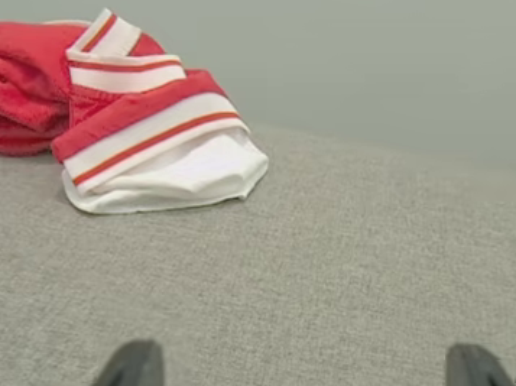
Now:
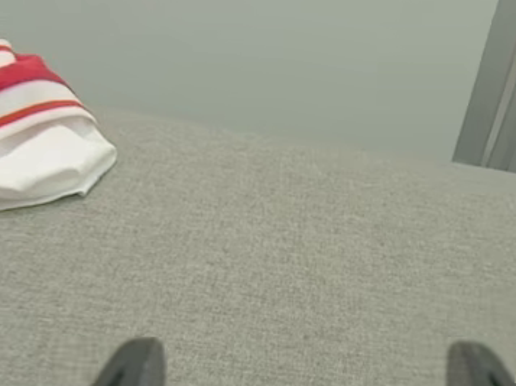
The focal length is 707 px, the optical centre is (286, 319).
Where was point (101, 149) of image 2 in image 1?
[257, 158]
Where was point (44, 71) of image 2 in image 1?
[212, 85]
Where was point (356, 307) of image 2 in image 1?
[502, 314]
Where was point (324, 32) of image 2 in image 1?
[442, 56]
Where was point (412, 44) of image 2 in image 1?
out of view
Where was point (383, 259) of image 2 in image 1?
out of view
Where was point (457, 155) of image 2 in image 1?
out of view
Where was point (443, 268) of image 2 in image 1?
out of view
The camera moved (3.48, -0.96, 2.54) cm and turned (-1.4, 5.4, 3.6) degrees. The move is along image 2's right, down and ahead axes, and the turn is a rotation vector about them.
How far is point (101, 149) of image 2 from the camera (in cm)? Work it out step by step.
Same point in image 1: (257, 158)
Lens distortion: small
Without the rotation = (257, 158) rotated by (1.4, -5.4, -3.6) degrees = (179, 142)
Disparity in x = 179 - 101 = 78 px
Pixels from centre = 179 - 286 = -107 px
Depth = (focal length * move right - pixels from centre * move ahead) / disparity = (707 * 3.48 - (-107) * 2.54) / 78 = (2460.36 - (-271.78)) / 78 = 2732.14 / 78 = 35.0 cm
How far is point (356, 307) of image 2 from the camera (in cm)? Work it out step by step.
Same point in image 1: (502, 314)
Lens distortion: small
Without the rotation = (502, 314) rotated by (1.4, -5.4, -3.6) degrees = (430, 286)
Disparity in x = 430 - 356 = 74 px
Pixels from centre = 430 - 286 = 144 px
Depth = (focal length * move right - pixels from centre * move ahead) / disparity = (707 * 3.48 - 144 * 2.54) / 74 = (2460.36 - 365.76) / 74 = 2094.6 / 74 = 28.3 cm
